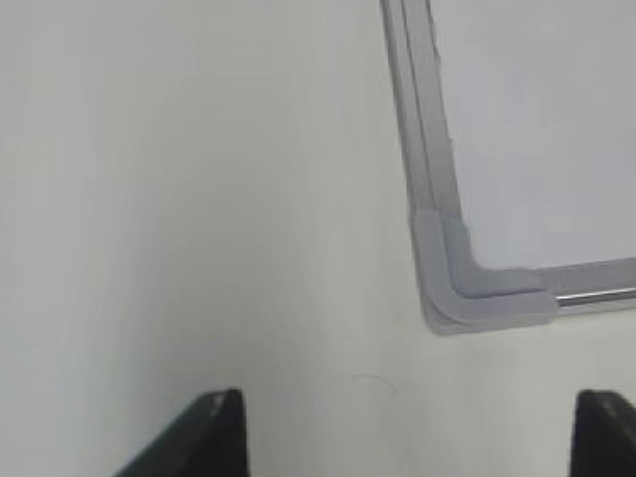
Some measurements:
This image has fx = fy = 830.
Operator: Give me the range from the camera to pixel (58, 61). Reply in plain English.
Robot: The image puts pixel (58, 61) at a depth of 37.1 cm.
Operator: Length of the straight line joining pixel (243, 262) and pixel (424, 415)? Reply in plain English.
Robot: The segment joining pixel (243, 262) and pixel (424, 415) has a length of 9.2 cm.
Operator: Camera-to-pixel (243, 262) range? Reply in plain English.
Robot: As far as I can tell, pixel (243, 262) is 33.1 cm from the camera.
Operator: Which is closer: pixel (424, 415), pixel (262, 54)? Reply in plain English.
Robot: Of pixel (424, 415) and pixel (262, 54), the one in front from the camera's view is pixel (424, 415).
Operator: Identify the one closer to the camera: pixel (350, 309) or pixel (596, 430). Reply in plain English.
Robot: Pixel (350, 309) and pixel (596, 430) differ in depth, and the closer of them is pixel (596, 430).
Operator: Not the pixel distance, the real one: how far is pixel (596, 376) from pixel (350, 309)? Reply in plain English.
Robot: The estimated distance from pixel (350, 309) to pixel (596, 376) is 9.5 cm.
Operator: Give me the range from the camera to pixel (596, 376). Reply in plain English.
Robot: As far as I can tell, pixel (596, 376) is 30.1 cm from the camera.
